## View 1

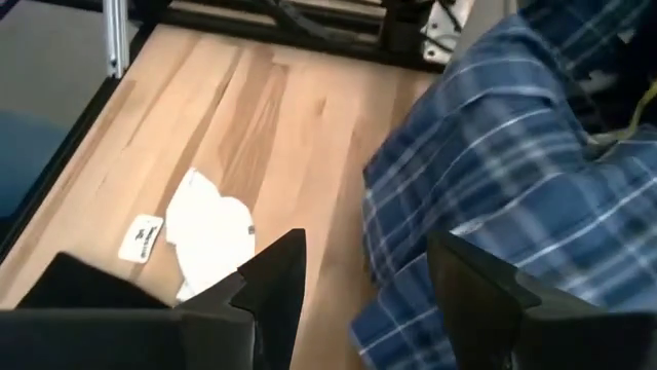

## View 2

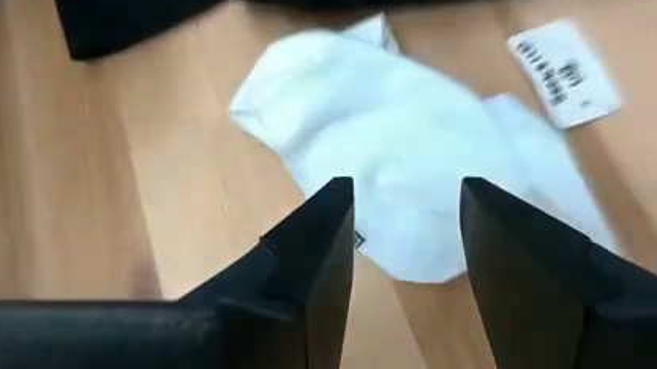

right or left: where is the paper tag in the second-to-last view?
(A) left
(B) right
A
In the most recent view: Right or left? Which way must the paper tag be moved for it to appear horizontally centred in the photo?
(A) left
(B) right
A
